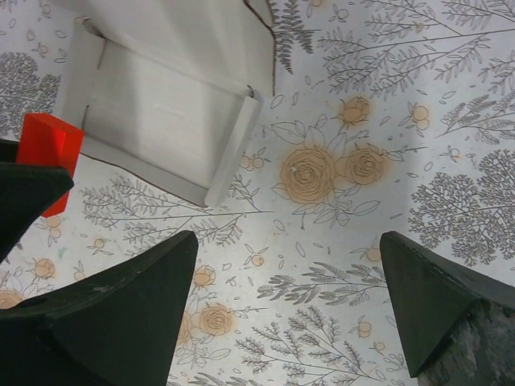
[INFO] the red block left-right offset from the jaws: 0.121 meters to the left.
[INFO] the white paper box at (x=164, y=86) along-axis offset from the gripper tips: 0.144 meters.
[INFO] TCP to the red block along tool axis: 0.051 meters.
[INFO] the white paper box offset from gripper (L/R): 0.092 meters to the left.
